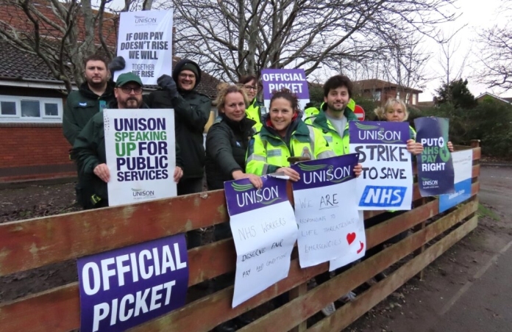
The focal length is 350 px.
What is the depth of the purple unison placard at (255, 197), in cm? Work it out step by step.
Endpoints: (225, 198), (286, 188)
True span ≈ 38.1 cm
Span in pixels = √((286 − 225)² + (198 − 188)²) = 62 px
Distance = focal length × true span ÷ span in pixels = 350 × 38.1 ÷ 62 = 215.1 cm
